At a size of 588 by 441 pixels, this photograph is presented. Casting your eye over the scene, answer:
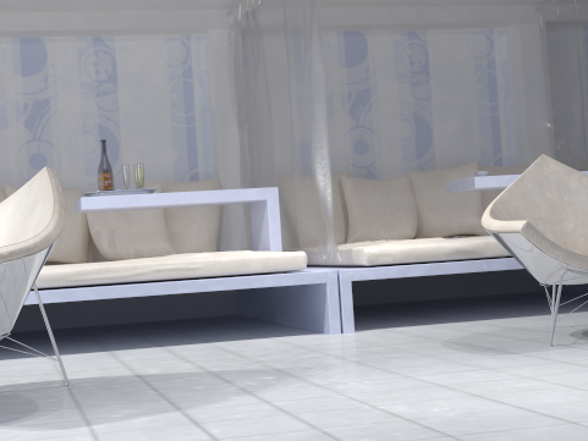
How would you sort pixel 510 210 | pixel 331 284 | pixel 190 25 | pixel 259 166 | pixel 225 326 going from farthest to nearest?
pixel 190 25
pixel 259 166
pixel 225 326
pixel 331 284
pixel 510 210

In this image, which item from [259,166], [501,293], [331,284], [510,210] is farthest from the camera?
[501,293]

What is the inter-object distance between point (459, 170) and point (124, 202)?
2.66m

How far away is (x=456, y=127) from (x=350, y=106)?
0.80 metres

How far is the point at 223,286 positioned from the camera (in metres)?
4.97

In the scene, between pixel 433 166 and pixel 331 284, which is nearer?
pixel 331 284

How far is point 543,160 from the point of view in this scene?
4.77 m

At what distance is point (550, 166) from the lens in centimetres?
475

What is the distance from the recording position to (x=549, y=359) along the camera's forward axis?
12.0ft

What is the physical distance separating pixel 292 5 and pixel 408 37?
85.7 inches

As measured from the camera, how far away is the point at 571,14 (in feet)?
23.8

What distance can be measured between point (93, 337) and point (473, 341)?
7.49 ft

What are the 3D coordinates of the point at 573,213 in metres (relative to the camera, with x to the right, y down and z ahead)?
(1.18, -0.03, 4.64)

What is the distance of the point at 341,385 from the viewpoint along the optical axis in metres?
3.31

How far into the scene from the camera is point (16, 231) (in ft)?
11.9

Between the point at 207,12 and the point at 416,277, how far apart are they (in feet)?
7.40

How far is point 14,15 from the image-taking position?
6.74m

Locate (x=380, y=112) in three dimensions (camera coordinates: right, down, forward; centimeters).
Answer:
(60, -75, 757)

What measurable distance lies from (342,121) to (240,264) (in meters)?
2.69

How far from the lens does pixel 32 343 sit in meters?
5.63

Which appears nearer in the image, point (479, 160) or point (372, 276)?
point (372, 276)

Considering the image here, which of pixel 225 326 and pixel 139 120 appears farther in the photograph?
pixel 139 120

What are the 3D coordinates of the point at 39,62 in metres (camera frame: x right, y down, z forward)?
(-1.65, -1.02, 6.96)
